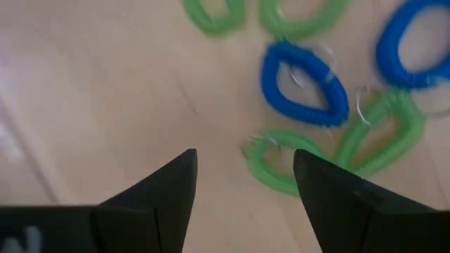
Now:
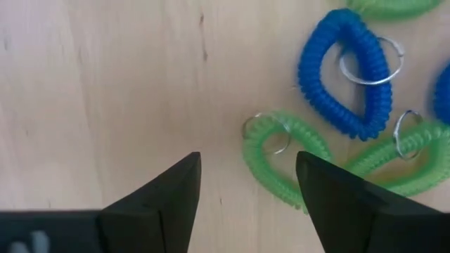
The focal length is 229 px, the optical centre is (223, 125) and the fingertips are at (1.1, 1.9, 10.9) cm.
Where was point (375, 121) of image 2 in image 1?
[339, 108]
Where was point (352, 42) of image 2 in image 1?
[293, 59]
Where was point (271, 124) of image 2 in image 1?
[260, 142]
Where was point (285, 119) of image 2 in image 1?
[270, 135]
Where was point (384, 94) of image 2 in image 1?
[334, 86]
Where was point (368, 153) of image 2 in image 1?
[348, 135]
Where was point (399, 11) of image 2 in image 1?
[315, 25]
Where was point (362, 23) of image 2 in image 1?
[293, 46]
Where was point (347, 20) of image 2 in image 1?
[281, 48]
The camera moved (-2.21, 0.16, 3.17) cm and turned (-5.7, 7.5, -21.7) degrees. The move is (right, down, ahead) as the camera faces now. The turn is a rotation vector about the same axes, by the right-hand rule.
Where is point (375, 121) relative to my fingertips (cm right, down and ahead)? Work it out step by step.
In image 1: (339, 108)
Lens distortion: small
With the camera's turn undone = (339, 108) rotated by (5.7, -7.5, 21.7) degrees = (307, 124)
Shift in x = 307 - 375 = -68 px
Pixels from centre = 307 - 223 = 84 px
Depth = (focal length * move right - pixels from centre * move ahead) / shift = (229 * (-2.21) - 84 * 3.17) / (-68) = (-506.09 - 266.28) / (-68) = -772.37 / (-68) = 11.4 cm
Right of the camera = (x - centre x) * depth / focal length = (375 - 223) * 11.4 / 229 = 7.6 cm
Down from the camera = (y - centre y) * depth / focal length = (121 - 125) * 11.4 / 229 = -0.2 cm
From the fingertips = (right, down, depth) - fingertips = (7.6, -0.2, 11.4) - (1.1, 1.9, 10.9) = (6.5, -2.1, 0.5) cm
Is that point where the fingertips would close? no
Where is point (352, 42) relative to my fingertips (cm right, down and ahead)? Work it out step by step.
In image 1: (293, 59)
Lens distortion: small
With the camera's turn undone = (293, 59) rotated by (5.7, -7.5, 21.7) degrees = (287, 62)
Shift in x = 287 - 352 = -65 px
Pixels from centre = 287 - 223 = 64 px
Depth = (focal length * move right - pixels from centre * move ahead) / shift = (229 * (-2.21) - 64 * 3.17) / (-65) = (-506.09 - 202.88) / (-65) = -708.97 / (-65) = 10.9 cm
Right of the camera = (x - centre x) * depth / focal length = (352 - 223) * 10.9 / 229 = 6.1 cm
Down from the camera = (y - centre y) * depth / focal length = (42 - 125) * 10.9 / 229 = -4.0 cm
From the fingertips = (right, down, depth) - fingertips = (6.1, -4.0, 10.9) - (1.1, 1.9, 10.9) = (5.0, -5.9, 0.0) cm
Is that point where the fingertips would close? no
